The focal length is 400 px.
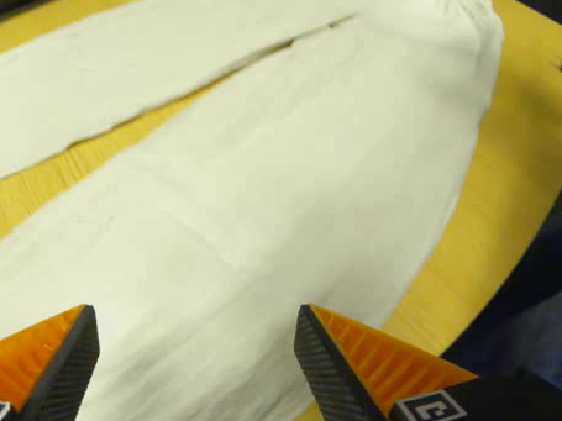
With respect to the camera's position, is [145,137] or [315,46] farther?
[315,46]

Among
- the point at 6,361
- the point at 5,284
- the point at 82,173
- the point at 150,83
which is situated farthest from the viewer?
the point at 150,83

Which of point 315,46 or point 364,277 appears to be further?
point 315,46

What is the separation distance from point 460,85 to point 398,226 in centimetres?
22.4

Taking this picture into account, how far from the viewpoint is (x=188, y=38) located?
1.380ft

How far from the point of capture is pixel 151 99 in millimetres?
360

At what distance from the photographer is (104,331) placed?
0.775 feet

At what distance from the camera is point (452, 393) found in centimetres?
8.5

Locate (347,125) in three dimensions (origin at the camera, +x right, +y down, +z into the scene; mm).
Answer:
(64, -87, 357)

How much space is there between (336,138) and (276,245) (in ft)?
0.42

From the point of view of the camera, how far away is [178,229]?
285 millimetres

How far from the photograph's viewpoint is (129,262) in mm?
266

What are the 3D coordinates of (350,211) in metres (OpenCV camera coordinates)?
(0.054, 0.002, 0.307)

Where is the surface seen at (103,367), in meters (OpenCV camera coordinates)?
(-0.108, 0.122, 0.223)

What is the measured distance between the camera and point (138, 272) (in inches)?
10.37

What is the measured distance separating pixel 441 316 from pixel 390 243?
0.08 metres

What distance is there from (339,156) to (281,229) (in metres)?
0.09

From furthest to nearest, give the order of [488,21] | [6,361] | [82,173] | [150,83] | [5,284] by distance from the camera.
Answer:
[488,21] → [150,83] → [82,173] → [5,284] → [6,361]

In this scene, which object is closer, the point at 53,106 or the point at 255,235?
the point at 255,235

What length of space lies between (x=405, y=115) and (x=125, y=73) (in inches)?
11.86

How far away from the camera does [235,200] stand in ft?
1.00

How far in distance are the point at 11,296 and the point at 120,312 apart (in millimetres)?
87

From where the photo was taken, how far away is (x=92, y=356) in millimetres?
128
